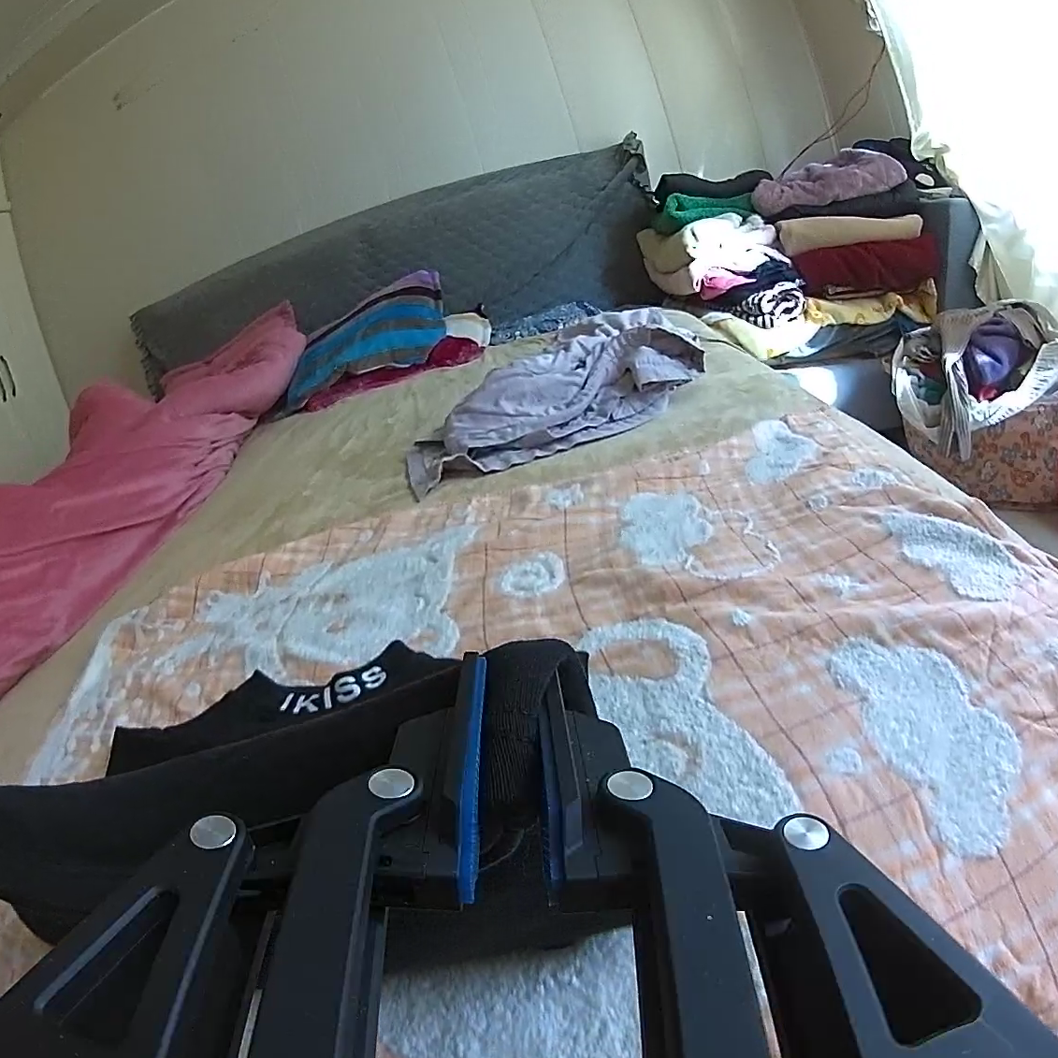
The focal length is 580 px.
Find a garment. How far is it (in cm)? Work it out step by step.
Location: (614, 369)
Edge pixels: (410, 448), (697, 341)
Size in pixels = √((697 - 410)² + (448 - 341)²) = 306 px
Physical size ≈ 50.1 cm
Depth = focal length × physical size / size in pixels = 580 × 50.1 / 306 = 95.0 cm
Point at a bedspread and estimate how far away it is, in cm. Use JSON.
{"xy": [837, 640], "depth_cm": 34.1}
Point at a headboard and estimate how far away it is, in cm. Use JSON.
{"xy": [514, 242], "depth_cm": 186.6}
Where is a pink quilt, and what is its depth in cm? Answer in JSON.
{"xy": [115, 500], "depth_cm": 91.9}
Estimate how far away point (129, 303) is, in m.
2.10
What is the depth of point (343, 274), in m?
1.94
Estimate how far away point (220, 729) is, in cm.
40.9
